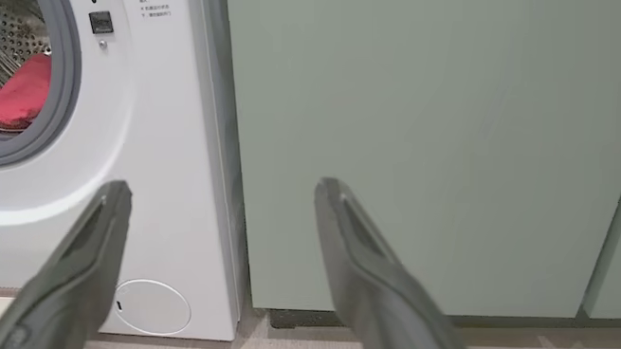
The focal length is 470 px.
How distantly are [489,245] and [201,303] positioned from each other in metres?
0.386

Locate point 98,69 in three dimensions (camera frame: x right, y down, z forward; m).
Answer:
(-0.239, -0.119, 0.491)

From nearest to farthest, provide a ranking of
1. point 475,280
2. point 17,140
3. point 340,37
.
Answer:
1. point 340,37
2. point 17,140
3. point 475,280

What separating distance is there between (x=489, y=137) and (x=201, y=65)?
32.2 cm

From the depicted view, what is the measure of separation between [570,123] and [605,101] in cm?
3.8

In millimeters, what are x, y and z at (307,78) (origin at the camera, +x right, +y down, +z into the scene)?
(-4, -102, 501)

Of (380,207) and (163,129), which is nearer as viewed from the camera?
(163,129)

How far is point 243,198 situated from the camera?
0.622 meters

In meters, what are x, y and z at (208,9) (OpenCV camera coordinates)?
(-0.104, -0.169, 0.462)

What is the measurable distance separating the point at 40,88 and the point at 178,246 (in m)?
0.288

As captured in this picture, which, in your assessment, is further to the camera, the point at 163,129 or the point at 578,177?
the point at 578,177

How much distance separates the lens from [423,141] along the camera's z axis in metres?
0.547

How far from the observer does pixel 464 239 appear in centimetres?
61.9

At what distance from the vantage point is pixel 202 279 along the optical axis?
24.84 inches

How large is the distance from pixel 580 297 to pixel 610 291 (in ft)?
0.113

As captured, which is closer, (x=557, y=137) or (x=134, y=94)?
(x=134, y=94)

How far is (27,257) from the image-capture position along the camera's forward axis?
608 millimetres

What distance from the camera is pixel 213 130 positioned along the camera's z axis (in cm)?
52.4

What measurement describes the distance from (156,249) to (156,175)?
11.9cm

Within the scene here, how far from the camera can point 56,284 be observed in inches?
2.91

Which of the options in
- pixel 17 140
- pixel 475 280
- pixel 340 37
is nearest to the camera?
pixel 340 37

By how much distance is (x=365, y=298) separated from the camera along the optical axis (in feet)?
0.279

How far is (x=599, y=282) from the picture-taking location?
66.1cm
